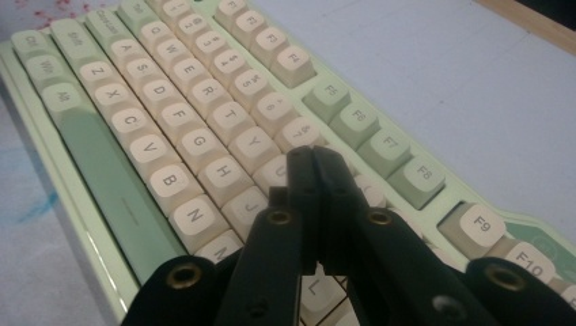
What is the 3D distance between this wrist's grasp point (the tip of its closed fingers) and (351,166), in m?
0.025

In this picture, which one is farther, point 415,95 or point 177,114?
point 415,95

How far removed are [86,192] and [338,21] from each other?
0.219 metres

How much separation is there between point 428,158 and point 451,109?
99 mm

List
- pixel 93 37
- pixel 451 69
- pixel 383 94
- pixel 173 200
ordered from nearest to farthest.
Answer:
pixel 173 200, pixel 93 37, pixel 383 94, pixel 451 69

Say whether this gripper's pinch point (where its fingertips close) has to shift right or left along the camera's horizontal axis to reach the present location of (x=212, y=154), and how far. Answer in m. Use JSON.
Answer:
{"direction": "left", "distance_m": 0.040}

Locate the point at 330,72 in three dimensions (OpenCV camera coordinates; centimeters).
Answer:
(2.4, -4.8, 15.5)

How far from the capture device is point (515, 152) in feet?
0.609

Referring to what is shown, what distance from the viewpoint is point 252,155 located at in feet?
0.412

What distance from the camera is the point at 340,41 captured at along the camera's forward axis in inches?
8.96

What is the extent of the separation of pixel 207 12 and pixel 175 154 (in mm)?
100

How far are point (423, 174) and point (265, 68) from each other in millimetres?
95

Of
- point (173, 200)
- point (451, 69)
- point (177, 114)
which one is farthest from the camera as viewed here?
point (451, 69)

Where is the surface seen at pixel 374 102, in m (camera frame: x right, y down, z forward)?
(0.060, -0.041, 0.196)

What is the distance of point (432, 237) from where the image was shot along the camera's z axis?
115 millimetres

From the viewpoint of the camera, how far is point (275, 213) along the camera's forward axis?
0.072m

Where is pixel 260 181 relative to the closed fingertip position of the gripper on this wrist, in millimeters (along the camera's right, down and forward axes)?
(-19, 4, 11)

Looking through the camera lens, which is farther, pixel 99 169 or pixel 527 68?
pixel 527 68

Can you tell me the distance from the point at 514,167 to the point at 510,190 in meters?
0.019

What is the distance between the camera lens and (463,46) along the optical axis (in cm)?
24.2

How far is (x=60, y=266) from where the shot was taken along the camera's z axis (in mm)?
122

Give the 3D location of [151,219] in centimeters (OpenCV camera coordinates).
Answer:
(-5.0, 2.1, 11.0)

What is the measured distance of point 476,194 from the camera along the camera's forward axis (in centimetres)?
12.4

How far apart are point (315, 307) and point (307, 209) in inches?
1.58

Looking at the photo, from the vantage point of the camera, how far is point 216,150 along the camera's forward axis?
126mm

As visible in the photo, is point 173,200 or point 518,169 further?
point 518,169

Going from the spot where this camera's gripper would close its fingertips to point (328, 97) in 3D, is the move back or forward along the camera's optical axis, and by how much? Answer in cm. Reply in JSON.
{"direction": "forward", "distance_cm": 3.0}
